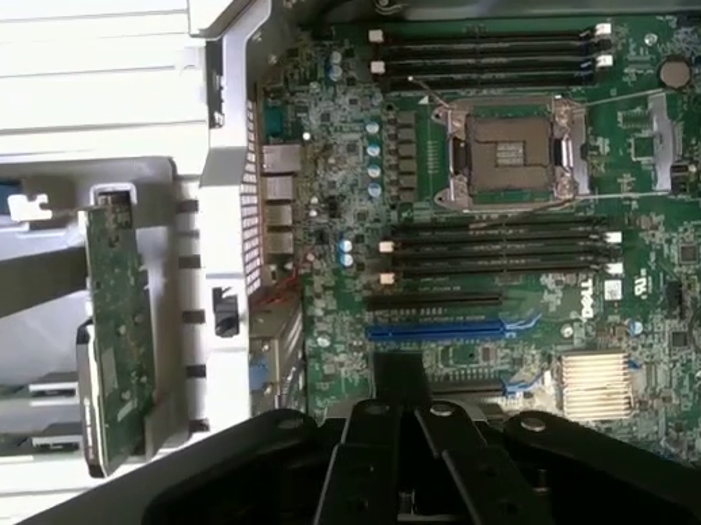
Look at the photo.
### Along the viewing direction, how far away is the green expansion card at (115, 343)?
It's roughly 31.7 cm from the lens.

